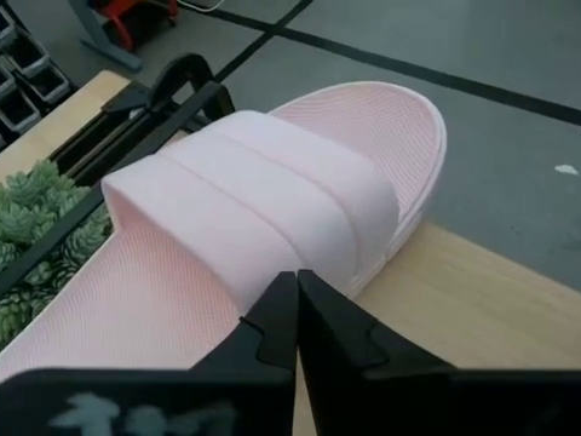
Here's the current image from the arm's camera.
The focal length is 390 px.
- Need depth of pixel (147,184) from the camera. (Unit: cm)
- 14.1 cm
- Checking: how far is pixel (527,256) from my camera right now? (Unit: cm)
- 118.0 cm
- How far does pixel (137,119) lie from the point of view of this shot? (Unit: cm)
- 46.1 cm
